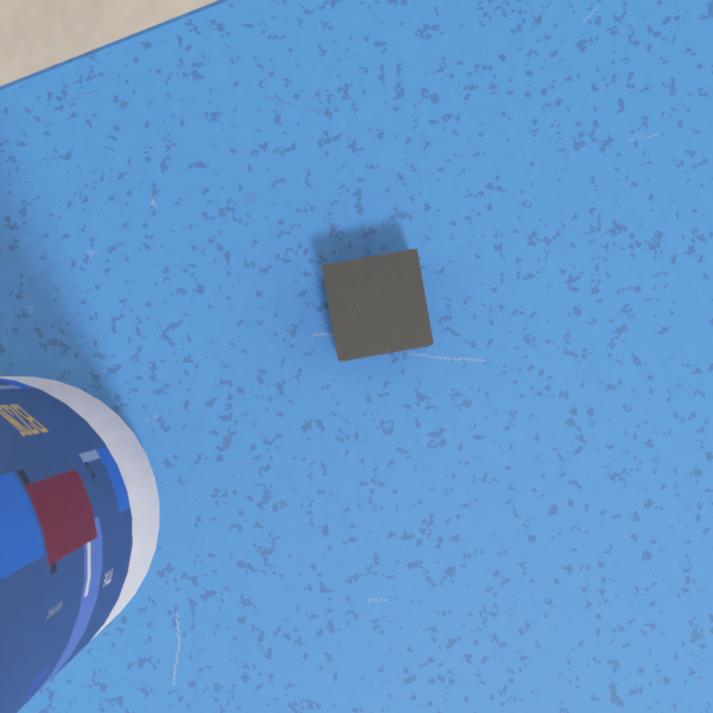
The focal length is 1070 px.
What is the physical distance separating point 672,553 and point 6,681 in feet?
0.707

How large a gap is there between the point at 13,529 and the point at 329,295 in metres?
0.131

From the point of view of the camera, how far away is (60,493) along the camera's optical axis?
24.0cm

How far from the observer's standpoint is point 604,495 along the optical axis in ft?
1.107

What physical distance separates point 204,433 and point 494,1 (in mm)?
166

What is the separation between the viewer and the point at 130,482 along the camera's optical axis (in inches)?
12.02

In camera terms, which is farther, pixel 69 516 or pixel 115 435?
pixel 115 435

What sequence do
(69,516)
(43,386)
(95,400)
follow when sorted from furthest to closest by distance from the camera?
(95,400)
(43,386)
(69,516)

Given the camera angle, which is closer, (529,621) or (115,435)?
(115,435)

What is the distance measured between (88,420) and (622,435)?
16.4cm

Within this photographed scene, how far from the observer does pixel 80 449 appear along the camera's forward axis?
0.272 metres

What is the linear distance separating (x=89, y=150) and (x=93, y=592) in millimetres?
149

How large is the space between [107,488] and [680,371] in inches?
7.11

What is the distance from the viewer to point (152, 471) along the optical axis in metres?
0.338

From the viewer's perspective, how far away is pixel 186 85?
341mm

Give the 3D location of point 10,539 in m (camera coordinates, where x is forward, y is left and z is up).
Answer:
(0.201, 0.065, -0.034)

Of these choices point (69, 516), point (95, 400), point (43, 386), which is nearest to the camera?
point (69, 516)

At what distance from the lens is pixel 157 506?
0.336 metres

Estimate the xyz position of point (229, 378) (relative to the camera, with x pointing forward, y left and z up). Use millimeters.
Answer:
(339, 40, -7)

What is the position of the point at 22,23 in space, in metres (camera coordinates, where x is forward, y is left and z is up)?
(1.241, 0.389, 0.388)

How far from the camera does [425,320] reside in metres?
0.310

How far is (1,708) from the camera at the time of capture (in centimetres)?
20.3
